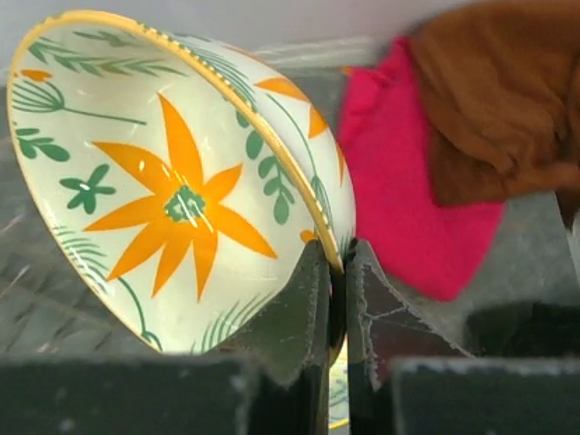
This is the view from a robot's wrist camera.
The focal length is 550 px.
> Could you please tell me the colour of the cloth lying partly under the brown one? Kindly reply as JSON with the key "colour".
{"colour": "bright pink"}
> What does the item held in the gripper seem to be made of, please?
It seems to be made of glazed ceramic.
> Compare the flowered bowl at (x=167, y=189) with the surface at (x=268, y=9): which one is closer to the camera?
The flowered bowl at (x=167, y=189), by the look of it.
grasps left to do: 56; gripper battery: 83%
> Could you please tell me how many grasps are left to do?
There are 56 grasps left to do.
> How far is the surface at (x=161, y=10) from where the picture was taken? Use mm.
406 millimetres.
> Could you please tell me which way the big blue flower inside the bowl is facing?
The big flower is orange, not blue.
